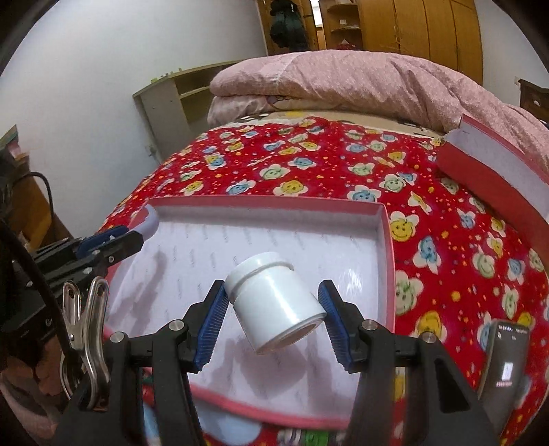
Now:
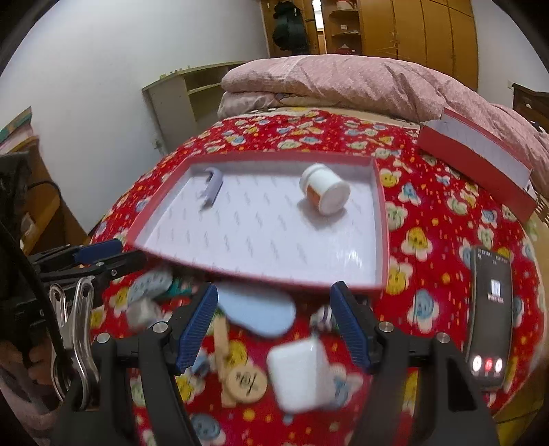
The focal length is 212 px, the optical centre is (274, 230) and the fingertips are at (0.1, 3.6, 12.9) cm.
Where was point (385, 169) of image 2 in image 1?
[397, 212]
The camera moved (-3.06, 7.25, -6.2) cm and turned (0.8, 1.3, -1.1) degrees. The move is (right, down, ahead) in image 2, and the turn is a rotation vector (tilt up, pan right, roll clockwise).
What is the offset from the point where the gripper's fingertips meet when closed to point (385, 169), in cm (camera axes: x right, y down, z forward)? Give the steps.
Match in image 1: (397, 212)
Lens distortion: too large to triangulate
Depth by eye ≈ 26.5 cm
Right of the camera ≈ 15.8 cm
Down from the camera ≈ -8.8 cm
From the fingertips = (right, down, depth) - fingertips = (15.8, -8.8, 26.5) - (0.1, 3.6, 12.9) = (15.7, -12.4, 13.6) cm
Between the fingers? no
